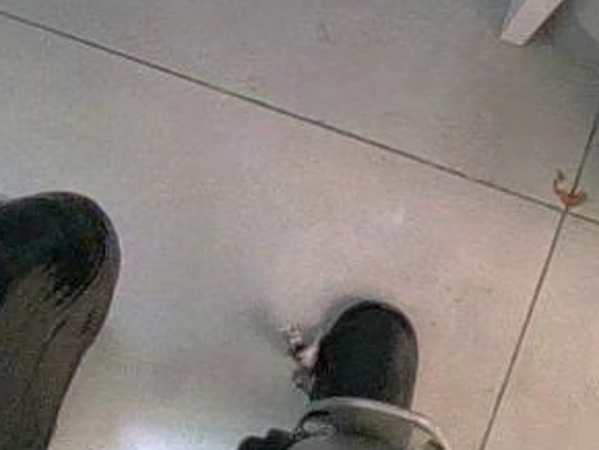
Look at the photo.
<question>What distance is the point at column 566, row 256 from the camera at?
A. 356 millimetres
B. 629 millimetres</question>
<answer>B.</answer>
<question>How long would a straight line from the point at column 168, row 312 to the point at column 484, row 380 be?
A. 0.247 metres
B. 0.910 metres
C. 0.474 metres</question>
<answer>A.</answer>
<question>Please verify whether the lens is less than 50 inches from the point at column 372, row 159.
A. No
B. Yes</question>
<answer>B.</answer>
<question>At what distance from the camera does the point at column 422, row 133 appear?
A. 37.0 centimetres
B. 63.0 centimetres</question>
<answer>B.</answer>
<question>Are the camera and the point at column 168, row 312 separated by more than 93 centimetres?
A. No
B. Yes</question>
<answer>A.</answer>
